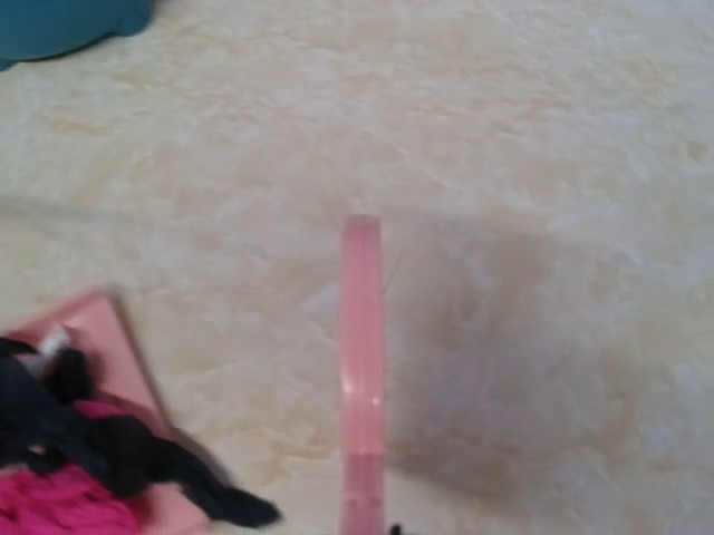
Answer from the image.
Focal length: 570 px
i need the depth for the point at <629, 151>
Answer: About 0.350 meters.
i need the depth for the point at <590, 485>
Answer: About 0.255 meters.
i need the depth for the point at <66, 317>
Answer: About 0.301 meters.
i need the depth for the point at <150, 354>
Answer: About 0.291 meters.
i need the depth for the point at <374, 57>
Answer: About 0.392 meters.
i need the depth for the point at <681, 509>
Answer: About 0.246 meters.
